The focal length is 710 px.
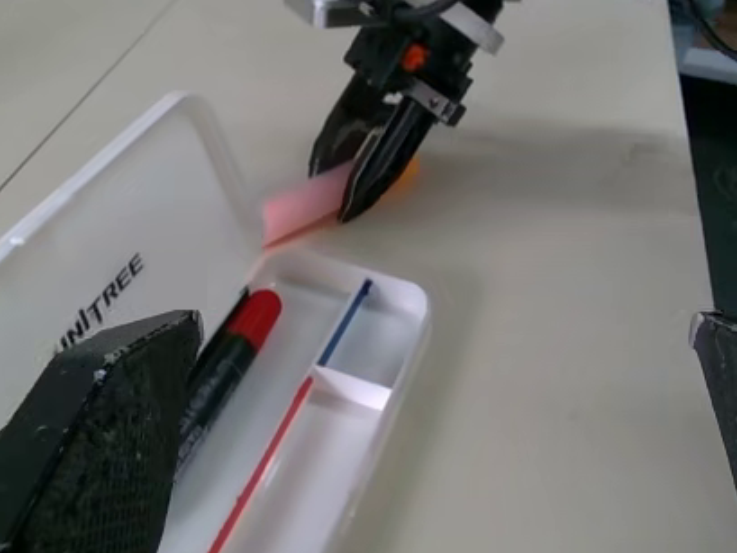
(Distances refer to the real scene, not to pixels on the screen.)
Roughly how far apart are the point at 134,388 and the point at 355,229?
304 millimetres

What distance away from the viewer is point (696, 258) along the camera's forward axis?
38.1 cm

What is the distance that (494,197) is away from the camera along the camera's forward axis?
0.405 meters

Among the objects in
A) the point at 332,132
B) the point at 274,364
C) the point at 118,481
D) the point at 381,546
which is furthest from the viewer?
the point at 332,132

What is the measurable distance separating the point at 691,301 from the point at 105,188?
0.922 ft

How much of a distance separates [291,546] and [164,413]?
18.9cm

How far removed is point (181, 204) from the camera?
11.66 inches

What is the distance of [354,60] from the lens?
36.9cm

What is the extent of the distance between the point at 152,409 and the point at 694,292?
1.112 ft

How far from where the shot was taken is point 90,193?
0.252m

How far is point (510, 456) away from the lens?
0.950ft

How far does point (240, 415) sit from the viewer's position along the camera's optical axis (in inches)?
11.63

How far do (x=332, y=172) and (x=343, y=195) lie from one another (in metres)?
0.015

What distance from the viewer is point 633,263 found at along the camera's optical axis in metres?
0.374

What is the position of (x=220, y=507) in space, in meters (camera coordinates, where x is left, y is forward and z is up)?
(0.056, 0.266, -0.087)

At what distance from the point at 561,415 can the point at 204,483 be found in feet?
0.496

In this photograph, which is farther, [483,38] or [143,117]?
[483,38]

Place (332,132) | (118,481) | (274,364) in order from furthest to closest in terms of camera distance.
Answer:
(332,132)
(274,364)
(118,481)

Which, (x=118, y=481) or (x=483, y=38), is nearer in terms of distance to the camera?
(x=118, y=481)

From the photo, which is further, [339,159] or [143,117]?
[339,159]

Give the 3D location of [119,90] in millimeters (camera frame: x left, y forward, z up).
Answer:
(163, 467, 122)

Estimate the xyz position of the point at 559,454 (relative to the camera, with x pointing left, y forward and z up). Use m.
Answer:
(-0.079, 0.292, -0.074)

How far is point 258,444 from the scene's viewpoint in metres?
0.286
